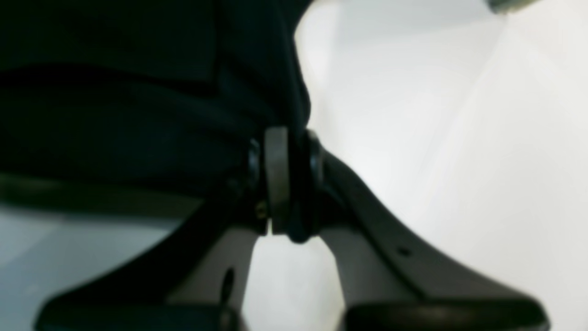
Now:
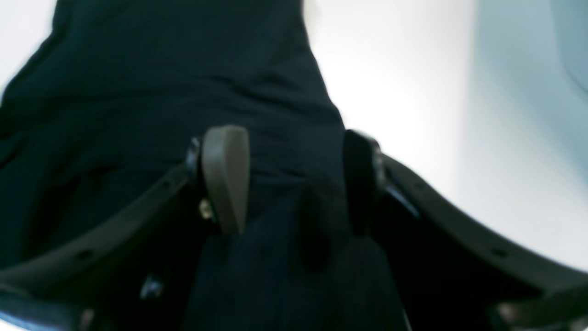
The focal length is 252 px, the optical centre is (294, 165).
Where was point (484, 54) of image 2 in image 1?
out of view
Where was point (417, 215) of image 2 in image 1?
on the gripper
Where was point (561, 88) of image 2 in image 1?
out of view
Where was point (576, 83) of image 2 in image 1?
out of view
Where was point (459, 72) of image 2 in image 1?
out of view
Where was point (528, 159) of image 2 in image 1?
out of view
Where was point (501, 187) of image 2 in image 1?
out of view
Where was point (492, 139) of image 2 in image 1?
out of view
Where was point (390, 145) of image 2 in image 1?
out of view
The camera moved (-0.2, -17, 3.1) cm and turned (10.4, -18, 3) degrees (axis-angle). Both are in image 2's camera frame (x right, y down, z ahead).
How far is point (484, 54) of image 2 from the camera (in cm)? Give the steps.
Match in image 1: out of view, so can't triangulate
Estimated depth ≈ 17.6 cm
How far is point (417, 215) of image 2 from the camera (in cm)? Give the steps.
Match in image 1: it moves with the camera, so can't triangulate
Estimated depth ≈ 6.8 cm
